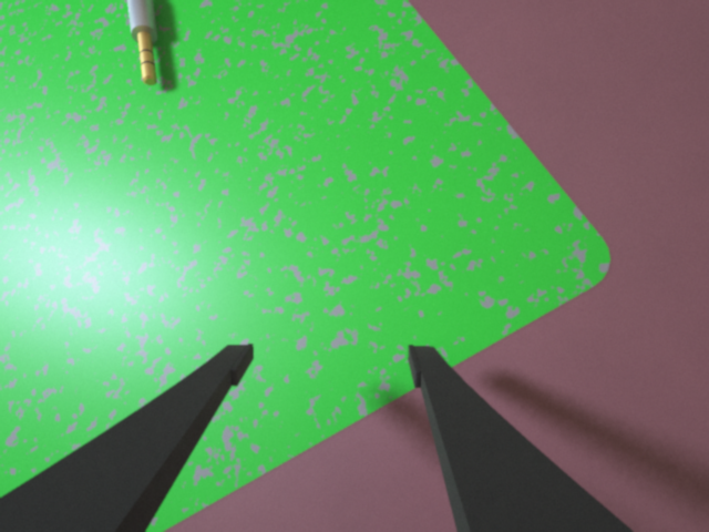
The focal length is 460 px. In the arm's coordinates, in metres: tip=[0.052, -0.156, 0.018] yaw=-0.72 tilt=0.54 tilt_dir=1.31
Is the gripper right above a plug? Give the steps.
Plug: at (144, 36)
Spot straight below the gripper: (351, 357)
Error right in the image ≈ -0.106 m
Error up in the image ≈ 0.156 m
Image right, in the arm's axes = (cos(yaw), sin(yaw)) = (cos(-0.72), sin(-0.72)) = (0.752, -0.659)
Image up, in the arm's axes = (-sin(yaw), cos(yaw)) = (0.659, 0.752)
Move = error right × image right + error up × image up = -0.106 × (0.752, -0.659) + 0.156 × (0.659, 0.752) = (0.023, 0.187) m
Goal = tip + move = (0.052, -0.156) + (0.023, 0.187) = (0.075, 0.031) m
Distance to move = √(0.023² + 0.187²) = 0.188 m
Lined up (within 0.02 m)? 0.188 ≥ 0.02, so no
